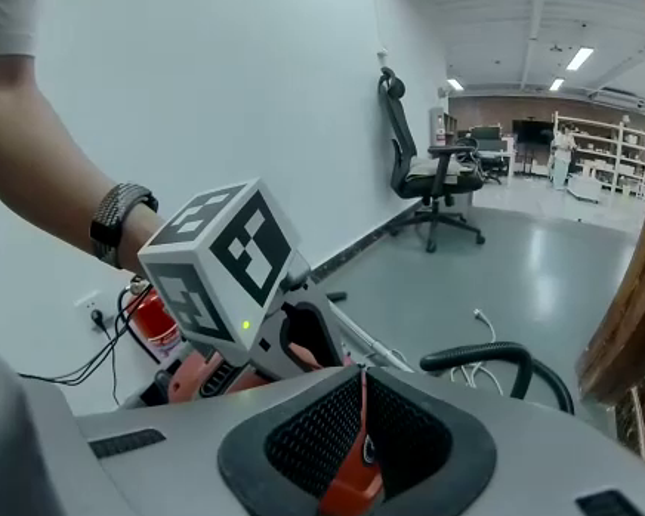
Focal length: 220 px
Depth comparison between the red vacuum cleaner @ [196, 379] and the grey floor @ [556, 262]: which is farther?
the grey floor
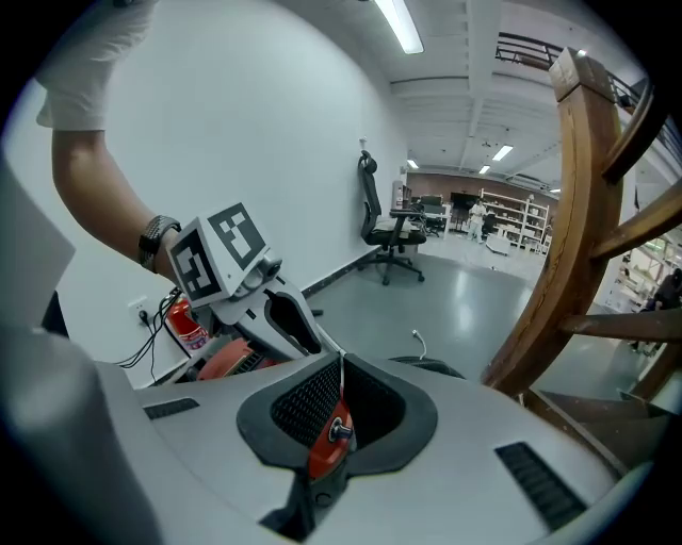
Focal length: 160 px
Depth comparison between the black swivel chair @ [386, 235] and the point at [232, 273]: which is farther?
the black swivel chair @ [386, 235]
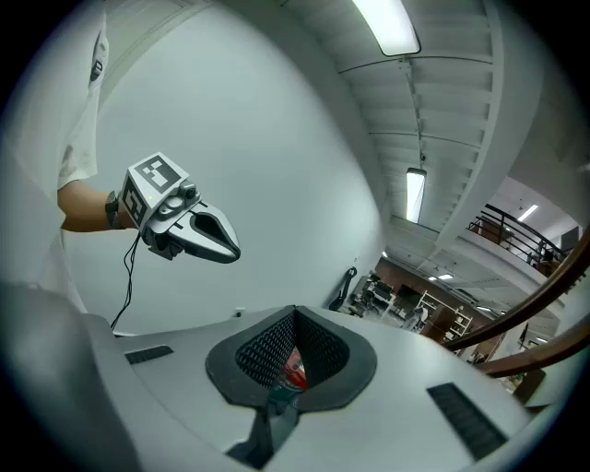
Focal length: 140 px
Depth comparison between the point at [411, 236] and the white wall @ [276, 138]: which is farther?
the point at [411, 236]
